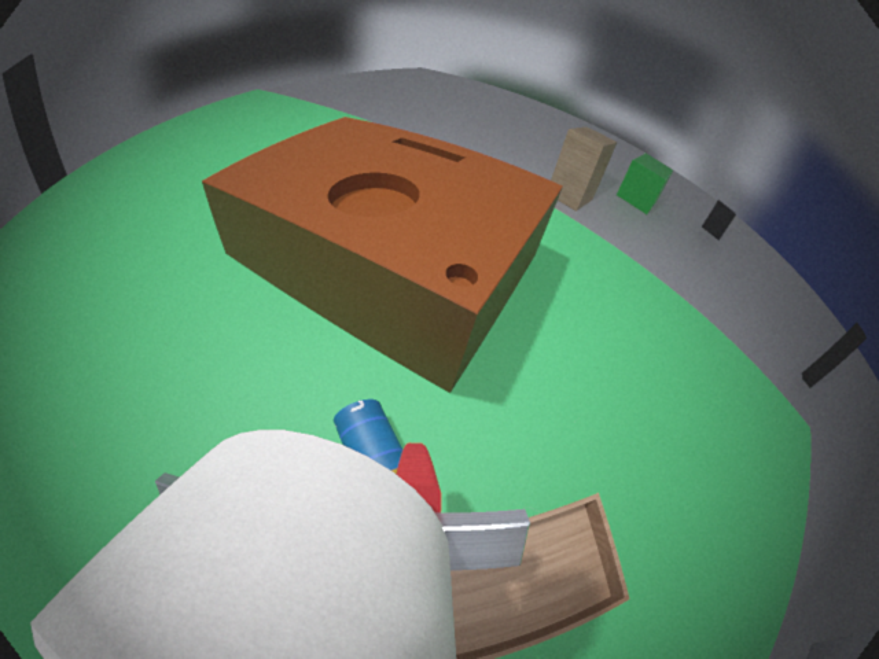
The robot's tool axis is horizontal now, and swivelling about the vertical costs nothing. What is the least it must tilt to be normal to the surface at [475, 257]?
90°
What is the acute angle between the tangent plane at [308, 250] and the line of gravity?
0°
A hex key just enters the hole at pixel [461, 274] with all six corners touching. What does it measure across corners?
15 mm
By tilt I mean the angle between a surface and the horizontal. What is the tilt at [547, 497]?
0°
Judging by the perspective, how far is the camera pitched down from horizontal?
52°
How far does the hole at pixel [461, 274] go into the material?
8 mm
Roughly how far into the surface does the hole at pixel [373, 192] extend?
12 mm
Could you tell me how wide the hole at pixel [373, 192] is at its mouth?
55 mm
